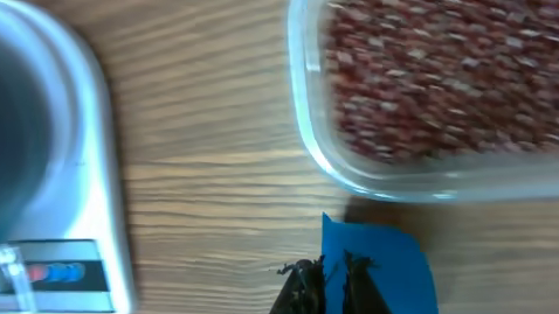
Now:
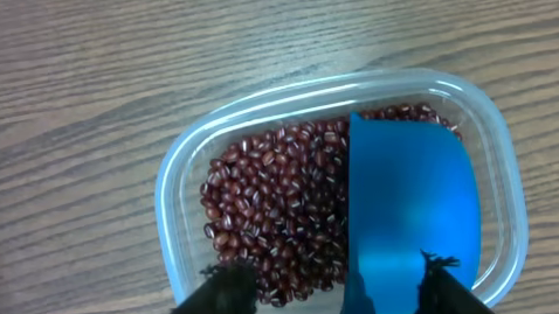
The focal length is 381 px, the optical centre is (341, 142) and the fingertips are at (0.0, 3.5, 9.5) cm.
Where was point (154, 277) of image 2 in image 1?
[265, 136]
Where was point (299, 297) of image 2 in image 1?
[414, 155]
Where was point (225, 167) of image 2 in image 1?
[355, 8]
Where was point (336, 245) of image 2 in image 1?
[458, 112]
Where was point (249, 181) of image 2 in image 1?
[375, 28]
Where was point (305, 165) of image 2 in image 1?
[438, 18]
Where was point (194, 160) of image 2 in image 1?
out of view
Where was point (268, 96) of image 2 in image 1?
out of view
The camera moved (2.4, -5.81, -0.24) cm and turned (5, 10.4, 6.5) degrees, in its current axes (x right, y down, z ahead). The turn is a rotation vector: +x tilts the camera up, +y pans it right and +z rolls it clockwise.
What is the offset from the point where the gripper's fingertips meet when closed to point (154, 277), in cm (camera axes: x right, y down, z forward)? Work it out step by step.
Match in image 1: (265, 136)
Lens distortion: small
With the camera's turn undone = (265, 136) rotated by (-5, -10.4, -6.5) degrees = (191, 183)
Shift in y = 183 − 277 = -94 px
Pixels from centre = 183 − 142 = 41 px
Depth = (focal length × move down − pixels from centre × move ahead) / shift = (381 × (-5.81) − 41 × (-0.24)) / (-94) = (-2213.61 − (-9.84)) / (-94) = -2203.77 / (-94) = 23.4 cm
Right of the camera ≈ -11.6 cm
Down from the camera ≈ 8.4 cm
From the fingertips = (right, down, depth) − fingertips = (-11.6, 8.4, 23.4) − (0.0, 3.5, 9.5) = (-11.6, 4.9, 13.9) cm
Between the fingers? no
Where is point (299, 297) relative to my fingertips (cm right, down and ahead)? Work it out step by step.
Match in image 1: (414, 155)
Lens distortion: small
With the camera's turn undone = (414, 155) rotated by (-5, -10.4, -6.5) degrees = (347, 184)
Shift in y = 184 − 297 = -113 px
Pixels from centre = 184 − 142 = 42 px
Depth = (focal length × move down − pixels from centre × move ahead) / shift = (381 × (-5.81) − 42 × (-0.24)) / (-113) = (-2213.61 − (-10.08)) / (-113) = -2203.53 / (-113) = 19.5 cm
Right of the camera = (x − centre x) × depth / focal length = (299 − 341) × 19.5 / 381 = -2.1 cm
Down from the camera = (y − centre y) × depth / focal length = (297 − 142) × 19.5 / 381 = 7.9 cm
From the fingertips = (right, down, depth) − fingertips = (-2.1, 7.9, 19.5) − (0.0, 3.5, 9.5) = (-2.1, 4.4, 10.0) cm
Between the fingers? no
